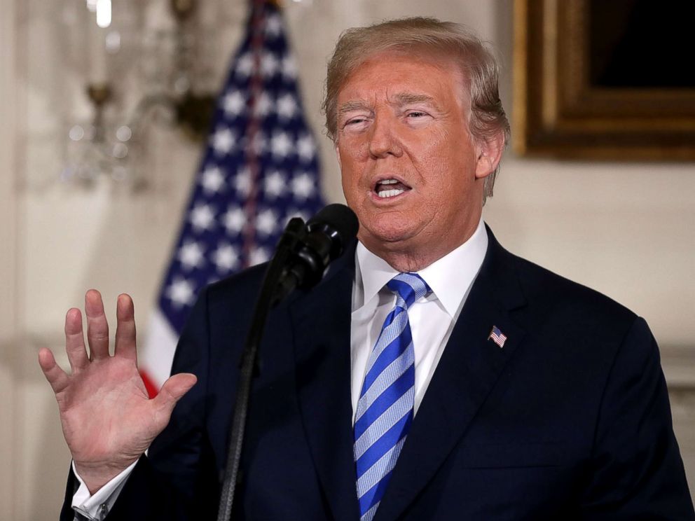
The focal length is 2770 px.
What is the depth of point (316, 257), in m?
2.570
